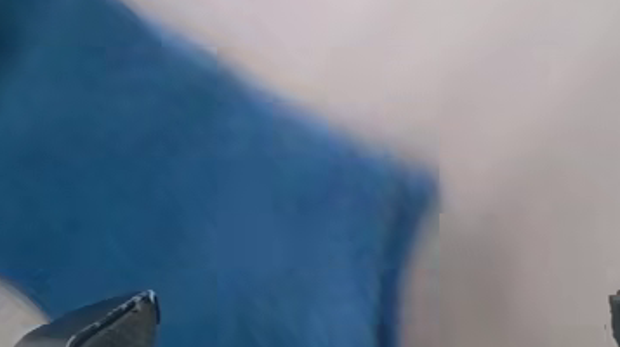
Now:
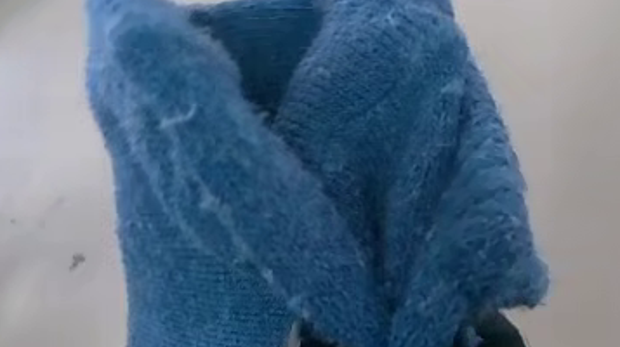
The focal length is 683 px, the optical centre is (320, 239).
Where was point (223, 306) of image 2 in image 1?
moved
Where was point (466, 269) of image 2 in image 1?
moved
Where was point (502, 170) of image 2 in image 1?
moved
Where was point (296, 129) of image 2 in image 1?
moved
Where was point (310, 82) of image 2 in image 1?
moved
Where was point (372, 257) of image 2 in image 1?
moved
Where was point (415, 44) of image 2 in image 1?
moved
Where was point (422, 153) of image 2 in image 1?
moved
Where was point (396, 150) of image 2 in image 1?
moved
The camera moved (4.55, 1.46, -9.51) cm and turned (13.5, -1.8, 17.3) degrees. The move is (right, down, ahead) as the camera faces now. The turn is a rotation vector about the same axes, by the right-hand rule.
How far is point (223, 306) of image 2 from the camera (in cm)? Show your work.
In image 1: it moved, so can't triangulate
Estimated depth ≈ 9.3 cm
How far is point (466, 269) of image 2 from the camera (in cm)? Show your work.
In image 1: it moved, so can't triangulate
Estimated depth ≈ 7.0 cm
